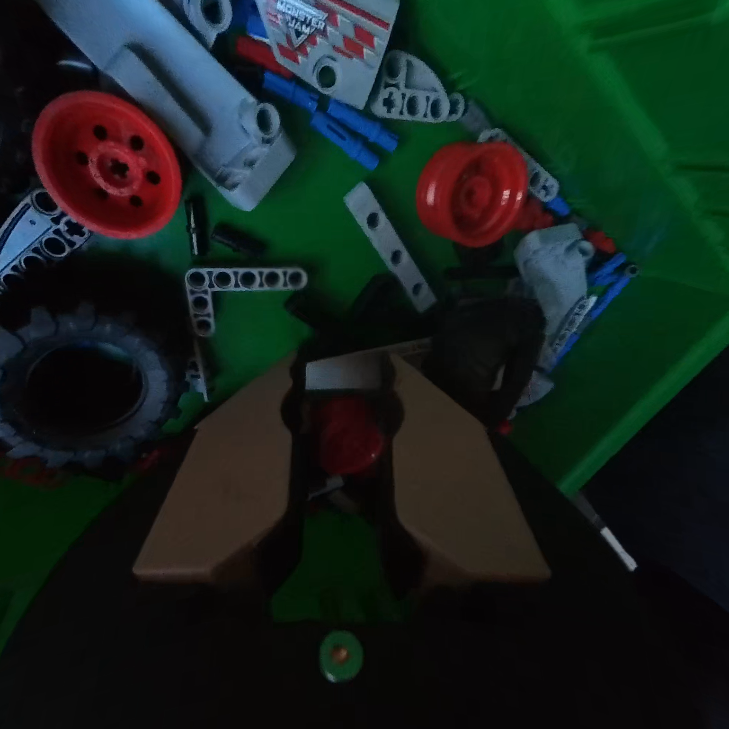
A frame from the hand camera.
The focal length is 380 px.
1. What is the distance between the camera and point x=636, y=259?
That's 7.1 in.
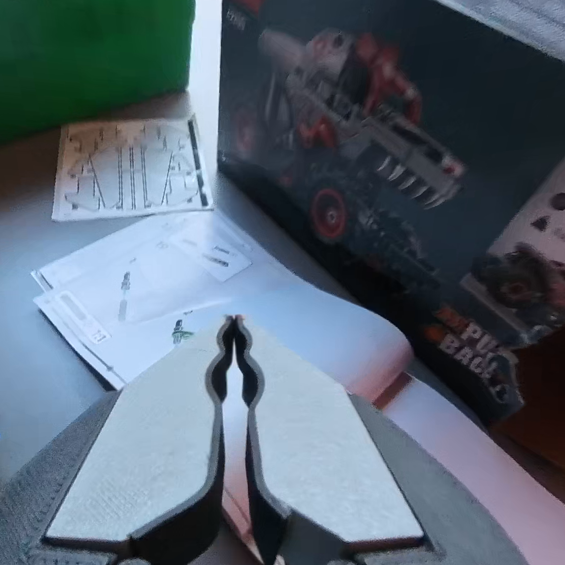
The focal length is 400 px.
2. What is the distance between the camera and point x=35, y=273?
That's 9.2 in.
